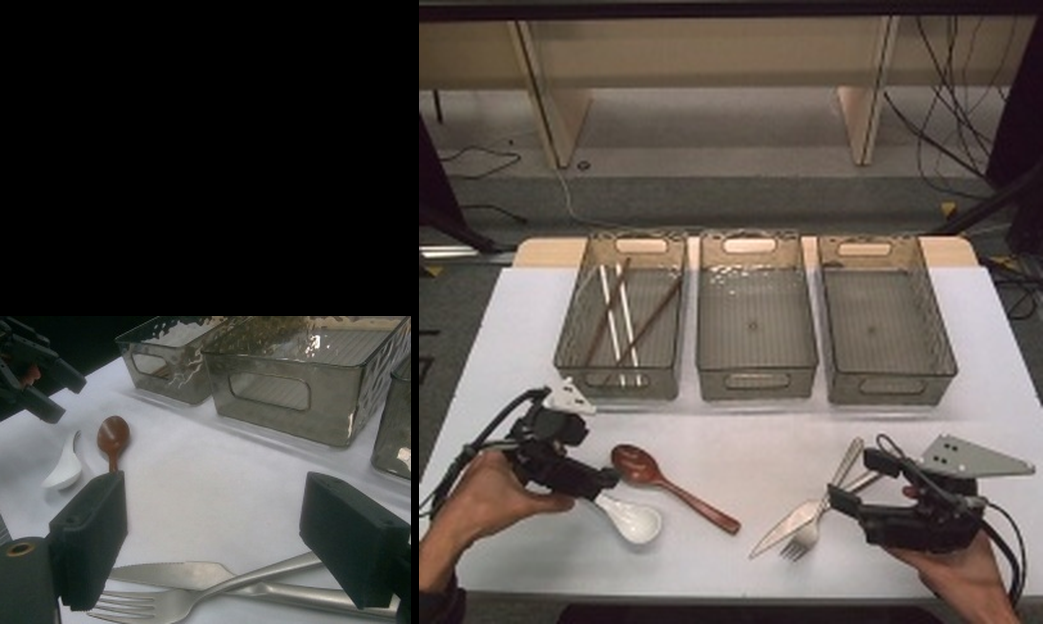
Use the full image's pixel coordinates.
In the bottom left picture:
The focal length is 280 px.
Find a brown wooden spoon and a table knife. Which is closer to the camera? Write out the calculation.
Brown wooden spoon: at (112, 438), depth ~ 32.2 cm
Table knife: at (174, 573), depth ~ 19.4 cm
Depths: 19.4 < 32.2
Answer: table knife
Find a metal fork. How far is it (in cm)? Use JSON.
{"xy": [199, 593], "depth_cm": 17.7}
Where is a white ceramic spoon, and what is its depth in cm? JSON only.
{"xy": [67, 466], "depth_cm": 31.8}
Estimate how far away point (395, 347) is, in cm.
23.0
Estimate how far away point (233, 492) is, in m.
0.24
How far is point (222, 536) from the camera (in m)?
0.21
